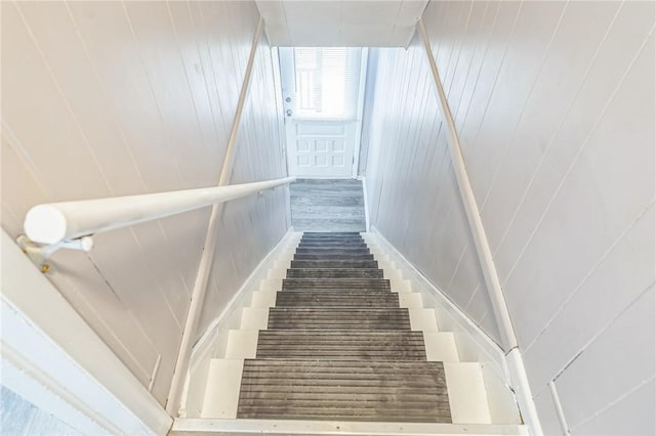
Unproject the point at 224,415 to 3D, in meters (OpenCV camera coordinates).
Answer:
(-0.34, 0.64, 1.12)

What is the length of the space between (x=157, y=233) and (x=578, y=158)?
1.00 m

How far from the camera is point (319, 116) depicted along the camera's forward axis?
17.3ft

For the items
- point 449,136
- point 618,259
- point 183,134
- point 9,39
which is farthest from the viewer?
point 449,136

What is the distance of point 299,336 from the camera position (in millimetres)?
1521

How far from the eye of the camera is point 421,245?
2.18m

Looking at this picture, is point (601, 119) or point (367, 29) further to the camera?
point (367, 29)

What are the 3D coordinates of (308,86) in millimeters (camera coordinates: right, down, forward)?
(-281, -1852, 4840)

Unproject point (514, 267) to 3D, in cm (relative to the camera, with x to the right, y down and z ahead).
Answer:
(55, 15, 101)

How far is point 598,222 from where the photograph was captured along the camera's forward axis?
68 cm

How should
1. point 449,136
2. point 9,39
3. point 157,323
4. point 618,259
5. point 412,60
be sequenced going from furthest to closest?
point 412,60, point 449,136, point 157,323, point 618,259, point 9,39

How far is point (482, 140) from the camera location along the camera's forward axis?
1246 mm

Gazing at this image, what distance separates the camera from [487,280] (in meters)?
1.13

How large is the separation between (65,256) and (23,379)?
193 millimetres

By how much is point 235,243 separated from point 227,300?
0.32 m

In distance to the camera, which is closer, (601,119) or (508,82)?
(601,119)

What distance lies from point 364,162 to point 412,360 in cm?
484

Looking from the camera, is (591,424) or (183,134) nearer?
(591,424)

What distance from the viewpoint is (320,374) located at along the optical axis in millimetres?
1228

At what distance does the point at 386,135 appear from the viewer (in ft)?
12.0

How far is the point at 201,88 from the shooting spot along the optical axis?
1.26 metres

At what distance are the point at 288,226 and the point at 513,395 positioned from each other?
3.76 m

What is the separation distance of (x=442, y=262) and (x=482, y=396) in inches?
27.6
